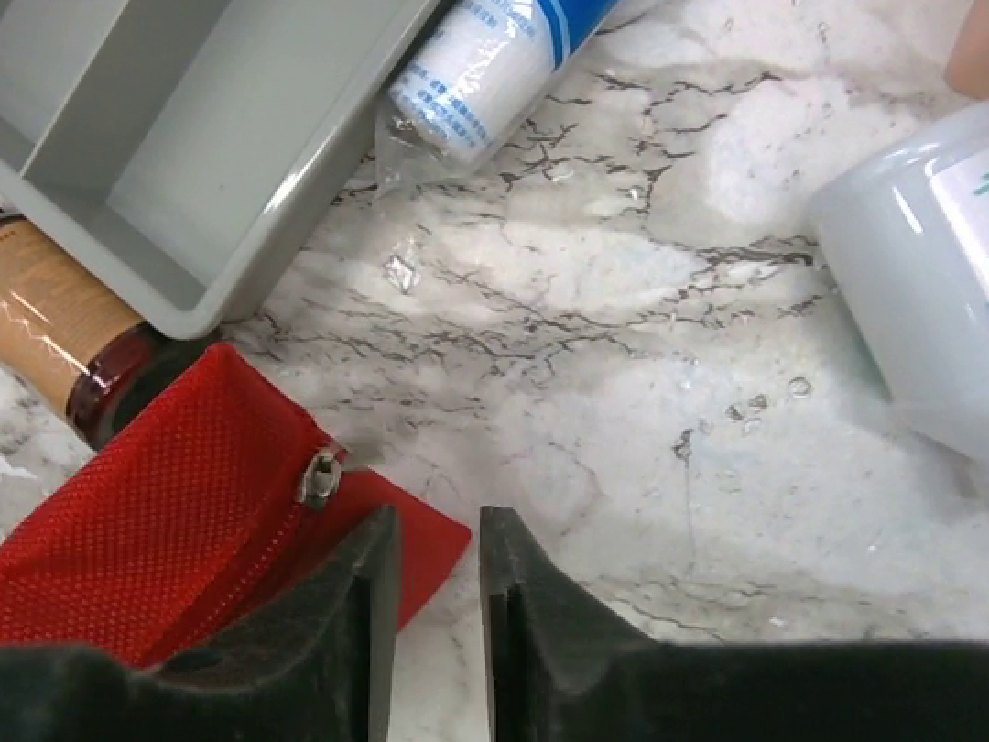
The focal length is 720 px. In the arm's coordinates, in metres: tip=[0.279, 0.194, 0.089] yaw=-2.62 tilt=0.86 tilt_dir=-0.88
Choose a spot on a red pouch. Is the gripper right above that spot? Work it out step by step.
Red pouch: at (187, 523)
Going straight down, the gripper lands at: (495, 480)
Error right in the image ≈ -0.044 m
Error up in the image ≈ 0.001 m
Image right, in the arm's axes = (cos(yaw), sin(yaw)) = (cos(-2.62), sin(-2.62)) = (-0.867, -0.498)
Image up, in the arm's axes = (-sin(yaw), cos(yaw)) = (0.498, -0.867)
Move = error right × image right + error up × image up = -0.044 × (-0.867, -0.498) + 0.001 × (0.498, -0.867) = (0.039, 0.021) m
New position = tip + move = (0.279, 0.194) + (0.039, 0.021) = (0.318, 0.215) m
Distance to move = √(0.039² + 0.021²) = 0.044 m
Lined up (within 0.02 m)? 0.044 ≥ 0.02, so no
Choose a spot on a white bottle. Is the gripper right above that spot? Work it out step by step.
White bottle: at (936, 233)
Going straight down, the gripper lands at: (495, 480)
Error right in the image ≈ 0.106 m
Error up in the image ≈ 0.060 m
Image right, in the arm's axes = (cos(yaw), sin(yaw)) = (cos(-2.62), sin(-2.62)) = (-0.867, -0.498)
Image up, in the arm's axes = (-sin(yaw), cos(yaw)) = (0.498, -0.867)
Move = error right × image right + error up × image up = 0.106 × (-0.867, -0.498) + 0.060 × (0.498, -0.867) = (-0.062, -0.105) m
New position = tip + move = (0.279, 0.194) + (-0.062, -0.105) = (0.217, 0.089) m
Distance to move = √((-0.062)² + (-0.105)²) = 0.122 m
Lined up (within 0.02 m)? 0.122 ≥ 0.02, so no
